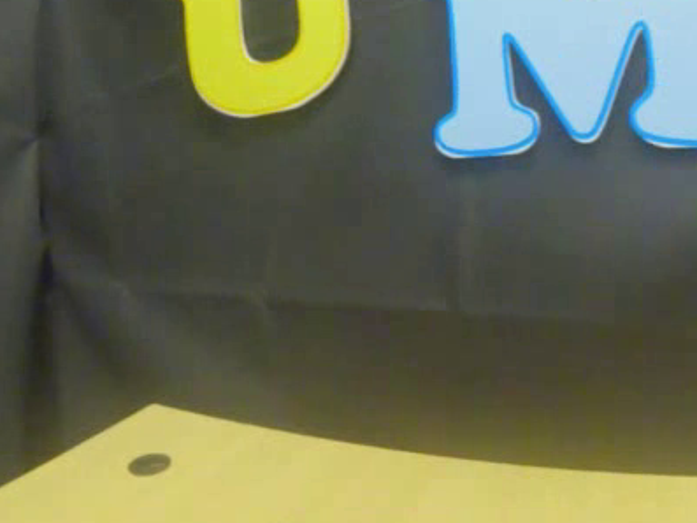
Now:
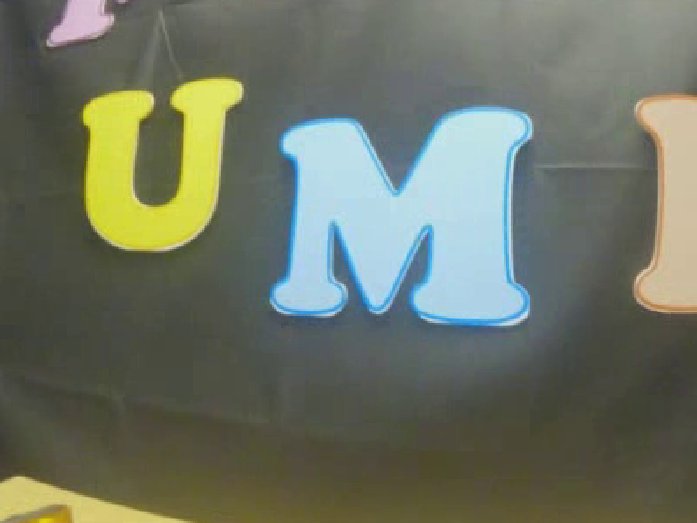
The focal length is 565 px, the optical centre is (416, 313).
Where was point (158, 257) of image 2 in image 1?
[288, 117]
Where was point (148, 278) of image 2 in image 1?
[279, 146]
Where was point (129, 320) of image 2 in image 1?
[263, 199]
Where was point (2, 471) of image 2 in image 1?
[137, 400]
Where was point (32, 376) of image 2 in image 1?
[159, 286]
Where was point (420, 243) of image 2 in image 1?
[633, 45]
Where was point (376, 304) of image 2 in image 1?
[583, 130]
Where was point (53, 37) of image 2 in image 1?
out of view
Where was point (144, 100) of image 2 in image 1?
out of view
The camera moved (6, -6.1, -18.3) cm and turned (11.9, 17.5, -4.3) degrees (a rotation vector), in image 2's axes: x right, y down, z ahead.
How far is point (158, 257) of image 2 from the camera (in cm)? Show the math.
Same point in image 1: (288, 117)
Lens distortion: too large to triangulate
Estimated depth ≈ 79.0 cm
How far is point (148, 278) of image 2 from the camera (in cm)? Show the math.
Same point in image 1: (279, 146)
Lens distortion: too large to triangulate
Estimated depth ≈ 79.3 cm
